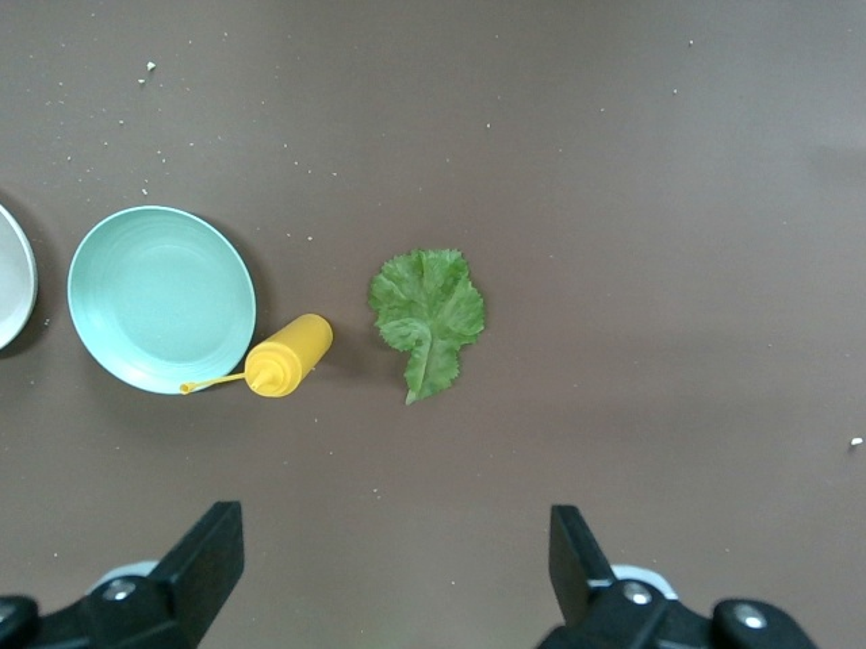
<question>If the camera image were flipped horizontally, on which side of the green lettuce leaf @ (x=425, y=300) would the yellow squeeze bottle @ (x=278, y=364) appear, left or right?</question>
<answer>right</answer>
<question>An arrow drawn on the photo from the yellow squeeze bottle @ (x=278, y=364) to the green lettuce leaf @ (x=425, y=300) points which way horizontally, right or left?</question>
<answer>right</answer>
